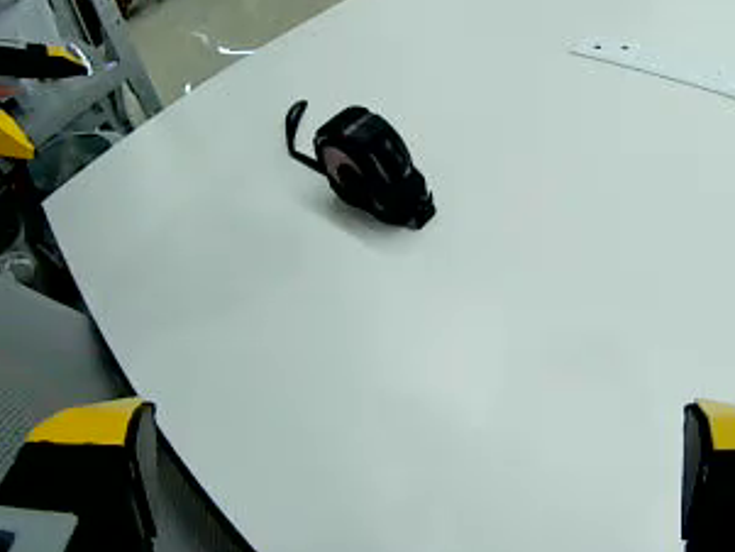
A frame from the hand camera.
The tape measure at (374, 167) appears at a camera distance of 39 cm.
From the lens, the spot at (584, 184) is about 40 cm away.
distance from the spot at (616, 418) to the tape measure at (374, 167) is roughly 25 cm
Measured from the camera, the spot at (660, 479) is 25 cm away.
The camera is separated from the spot at (330, 274) by 41 cm.
The z-distance from the camera to the spot at (184, 509) is 32 cm.
The 3D distance between the spot at (308, 352) and the spot at (6, 240) comes to 135 cm.
